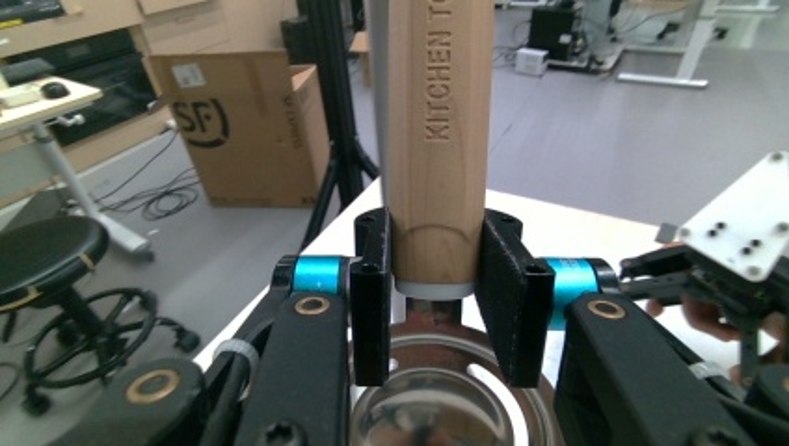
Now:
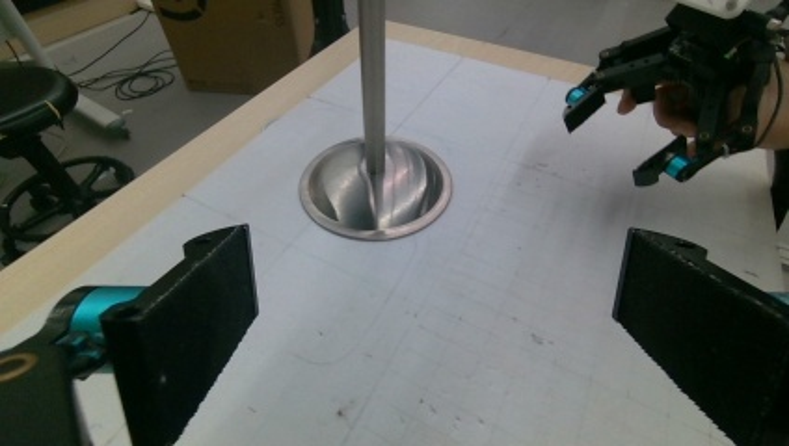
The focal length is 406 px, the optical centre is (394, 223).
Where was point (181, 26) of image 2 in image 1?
[206, 152]
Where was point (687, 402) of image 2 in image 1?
out of view
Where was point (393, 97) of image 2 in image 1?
hidden
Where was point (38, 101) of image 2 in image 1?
[74, 253]
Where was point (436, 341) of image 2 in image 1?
out of view
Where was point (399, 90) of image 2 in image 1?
hidden
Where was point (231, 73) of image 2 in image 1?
[251, 190]
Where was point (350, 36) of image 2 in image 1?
[370, 192]
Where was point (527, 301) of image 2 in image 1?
out of view
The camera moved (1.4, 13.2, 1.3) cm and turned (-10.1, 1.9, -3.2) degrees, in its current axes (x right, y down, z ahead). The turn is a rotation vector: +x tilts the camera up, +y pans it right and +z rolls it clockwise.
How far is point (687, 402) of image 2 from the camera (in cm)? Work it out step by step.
Match in image 1: out of view, so can't triangulate
Depth by eye ~ 26.0 cm
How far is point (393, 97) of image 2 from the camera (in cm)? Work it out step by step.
Match in image 1: hidden, so can't triangulate
Depth by eye ~ 50.2 cm
